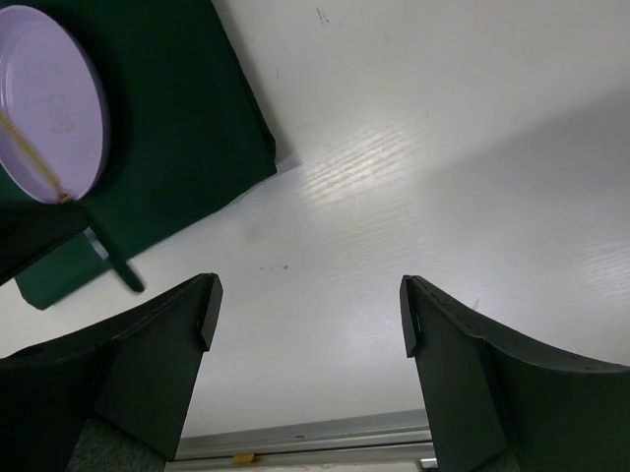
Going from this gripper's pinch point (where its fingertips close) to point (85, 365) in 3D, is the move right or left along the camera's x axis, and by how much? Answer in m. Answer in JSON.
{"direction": "left", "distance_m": 0.039}

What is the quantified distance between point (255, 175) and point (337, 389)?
222mm

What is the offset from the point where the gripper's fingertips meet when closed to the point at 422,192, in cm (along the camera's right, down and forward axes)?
(8.1, -5.0, 14.6)

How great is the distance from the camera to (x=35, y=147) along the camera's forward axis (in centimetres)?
44.9

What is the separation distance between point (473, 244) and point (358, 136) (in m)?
0.12

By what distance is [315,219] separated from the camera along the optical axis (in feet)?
1.11

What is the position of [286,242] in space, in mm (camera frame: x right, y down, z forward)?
(-34, 8, 356)

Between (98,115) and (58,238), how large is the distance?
17.1 centimetres

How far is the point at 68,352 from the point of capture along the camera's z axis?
7.4 cm

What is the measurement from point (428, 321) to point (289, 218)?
9.50 inches

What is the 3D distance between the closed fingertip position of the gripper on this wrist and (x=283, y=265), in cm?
21.8

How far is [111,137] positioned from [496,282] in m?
0.39

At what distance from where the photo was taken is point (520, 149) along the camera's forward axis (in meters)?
0.26

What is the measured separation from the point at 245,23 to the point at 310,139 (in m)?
0.11

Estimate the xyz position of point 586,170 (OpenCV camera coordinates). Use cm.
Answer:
(17.1, -4.1, 24.9)

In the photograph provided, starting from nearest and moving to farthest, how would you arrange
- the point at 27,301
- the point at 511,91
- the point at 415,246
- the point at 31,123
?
the point at 511,91 < the point at 415,246 < the point at 31,123 < the point at 27,301

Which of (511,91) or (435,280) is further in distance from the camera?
(435,280)

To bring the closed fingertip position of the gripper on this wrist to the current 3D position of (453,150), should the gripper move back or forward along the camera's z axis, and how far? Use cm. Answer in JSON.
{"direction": "forward", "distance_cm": 12.9}

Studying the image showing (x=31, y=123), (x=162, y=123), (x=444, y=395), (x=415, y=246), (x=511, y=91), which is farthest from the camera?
(x=31, y=123)

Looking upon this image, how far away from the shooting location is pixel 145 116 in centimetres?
37.1

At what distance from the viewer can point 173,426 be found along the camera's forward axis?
0.11 metres

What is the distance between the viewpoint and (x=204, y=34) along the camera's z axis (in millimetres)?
321

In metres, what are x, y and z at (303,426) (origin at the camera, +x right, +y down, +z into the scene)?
(-0.022, 0.207, 0.412)

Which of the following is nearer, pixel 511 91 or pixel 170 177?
pixel 511 91

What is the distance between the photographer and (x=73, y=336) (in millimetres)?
87

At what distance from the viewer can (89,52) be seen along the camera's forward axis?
37.8 centimetres

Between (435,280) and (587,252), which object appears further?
(435,280)
